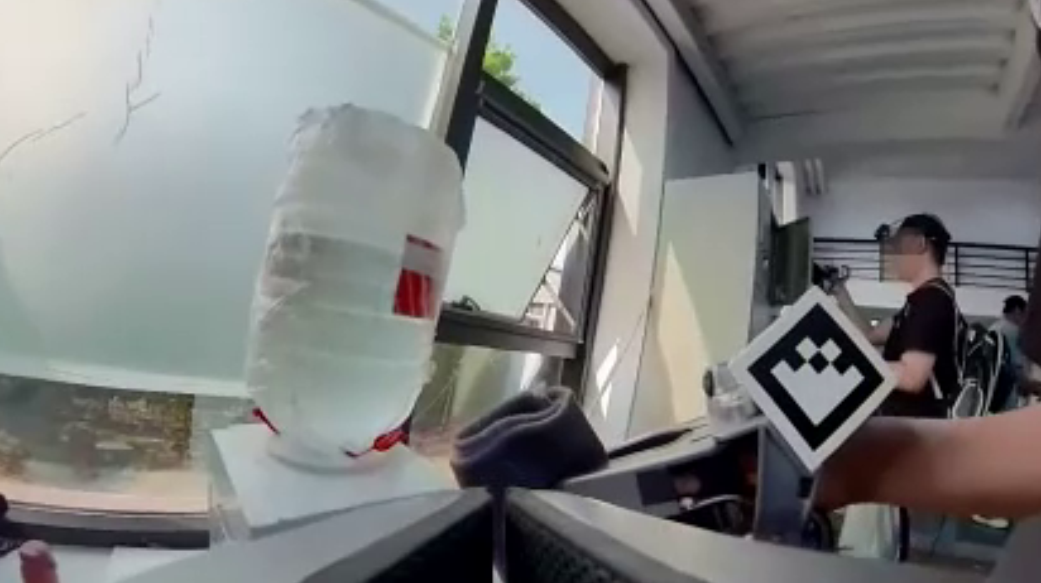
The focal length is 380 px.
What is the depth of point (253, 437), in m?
0.497
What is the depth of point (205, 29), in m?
0.717
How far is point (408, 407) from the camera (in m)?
0.525
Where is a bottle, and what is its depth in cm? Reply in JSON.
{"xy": [370, 198], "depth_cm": 44.3}
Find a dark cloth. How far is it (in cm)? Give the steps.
Location: (536, 440)
Opposite edges: (457, 472), (588, 420)
Size in the image = sqrt((588 - 457)^2 + (472 - 420)^2) = 141 px
Real size: about 8.3 cm
Distance from the camera = focal length * real size / size in the image = 380 * 8.3 / 141 = 22.4 cm
